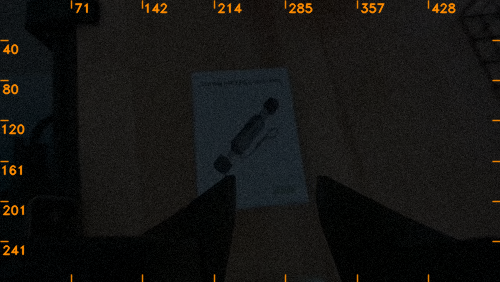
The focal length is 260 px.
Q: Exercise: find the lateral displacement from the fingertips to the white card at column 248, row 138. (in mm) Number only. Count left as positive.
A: +12
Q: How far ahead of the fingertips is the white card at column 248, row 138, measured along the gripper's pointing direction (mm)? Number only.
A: 99
